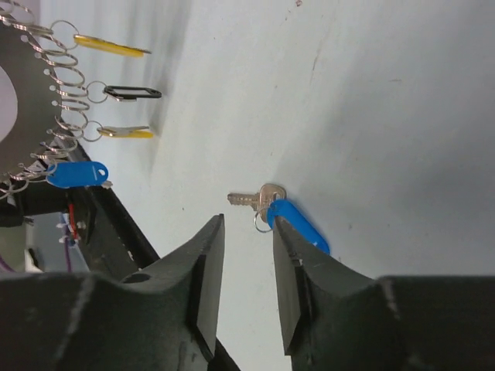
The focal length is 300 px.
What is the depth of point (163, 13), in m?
0.271
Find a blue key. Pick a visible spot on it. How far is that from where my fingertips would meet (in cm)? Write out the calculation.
Where the fingertips would meet: at (248, 221), depth ≈ 14.9 cm
Blue key: at (87, 173), depth ≈ 26.0 cm
Ahead = object depth - fingertip depth = 26.0 - 14.9 = 11.1 cm
Right of the fingertips ≈ -14.1 cm
Down from the fingertips ≈ -2.9 cm
Total distance = sqrt(ahead^2 + right^2 + down^2) = sqrt(11.1^2 + (-14.1)^2 + (-2.9)^2) = 18.2 cm
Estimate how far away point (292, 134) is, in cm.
18.5
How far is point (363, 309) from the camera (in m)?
0.044
